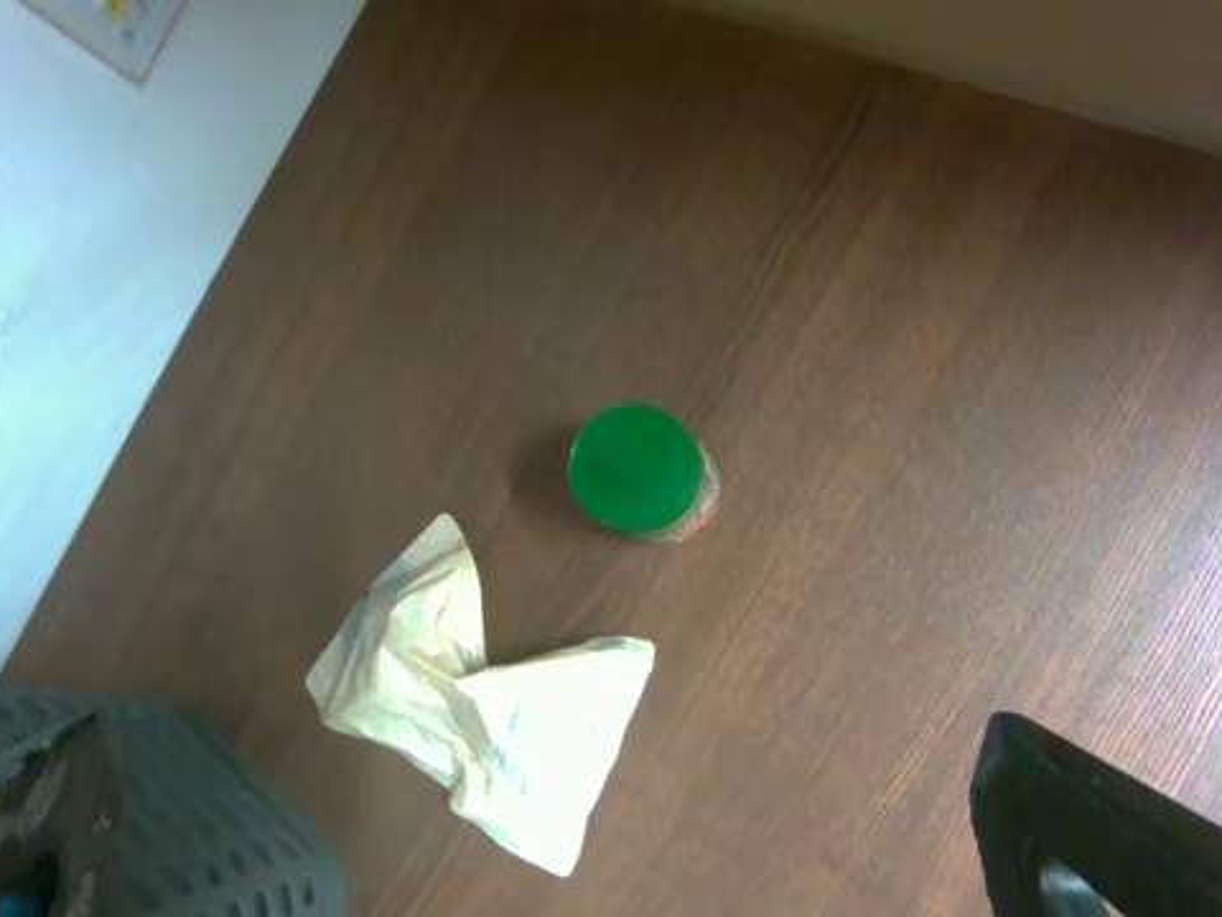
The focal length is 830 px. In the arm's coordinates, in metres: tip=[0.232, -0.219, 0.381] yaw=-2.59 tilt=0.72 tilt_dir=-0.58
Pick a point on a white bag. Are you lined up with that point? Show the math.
White bag: pixel (505, 729)
Where the gripper would land if it went straight down: (807, 664)
Error right in the picture ~ -0.158 m
Error up in the picture ~ -0.037 m
Picture right, in the arm's axes = (cos(yaw), sin(yaw)) = (cos(-2.59), sin(-2.59)) = (-0.852, -0.524)
Picture up, in the arm's axes = (-sin(yaw), cos(yaw)) = (0.524, -0.852)
Move = error right * picture right + error up * picture up = -0.158 * (-0.852, -0.524) + (-0.037) * (0.524, -0.852) = (0.115, 0.114) m
Target = tip + move = (0.232, -0.219) + (0.115, 0.114) = (0.347, -0.105) m
Distance to move = sqrt(0.115**2 + 0.114**2) = 0.162 m
Lined up (within 0.02 m)? 0.162 >= 0.02, so no
